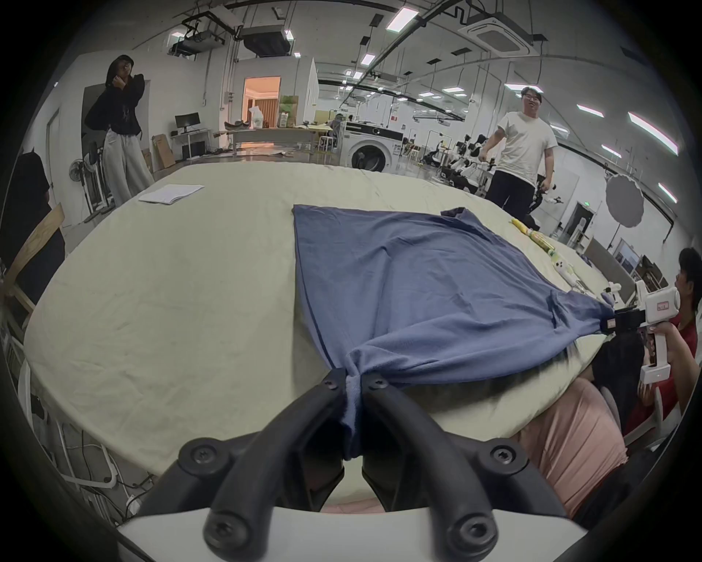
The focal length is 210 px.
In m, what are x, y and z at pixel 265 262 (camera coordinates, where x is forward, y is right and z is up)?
(0.306, -0.134, 0.029)

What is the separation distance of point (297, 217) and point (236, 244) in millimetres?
146

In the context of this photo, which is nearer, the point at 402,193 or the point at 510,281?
the point at 510,281

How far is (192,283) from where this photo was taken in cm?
24.2

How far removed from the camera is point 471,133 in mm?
4878

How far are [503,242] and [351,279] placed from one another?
1.843 ft

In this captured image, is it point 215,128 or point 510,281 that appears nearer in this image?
point 510,281

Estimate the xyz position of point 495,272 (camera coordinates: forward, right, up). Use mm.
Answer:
(404, 332, 22)

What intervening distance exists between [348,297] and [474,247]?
397 mm

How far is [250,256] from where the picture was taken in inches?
12.19

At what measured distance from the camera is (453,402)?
0.191 m

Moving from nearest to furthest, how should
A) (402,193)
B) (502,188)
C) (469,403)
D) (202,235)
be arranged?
(469,403)
(202,235)
(402,193)
(502,188)

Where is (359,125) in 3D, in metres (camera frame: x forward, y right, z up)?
(1.595, 0.072, 1.471)

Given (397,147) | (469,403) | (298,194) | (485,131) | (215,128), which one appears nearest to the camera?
(469,403)

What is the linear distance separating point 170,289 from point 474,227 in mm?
728

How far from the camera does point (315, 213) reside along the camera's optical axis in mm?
444

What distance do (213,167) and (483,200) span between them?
1.562 metres

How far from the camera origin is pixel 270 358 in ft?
0.650

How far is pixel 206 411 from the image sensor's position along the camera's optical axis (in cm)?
13.7

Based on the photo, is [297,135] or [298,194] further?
[297,135]

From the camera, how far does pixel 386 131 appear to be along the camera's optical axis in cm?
165.3

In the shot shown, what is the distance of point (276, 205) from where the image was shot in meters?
0.470

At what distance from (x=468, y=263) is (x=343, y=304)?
1.013ft
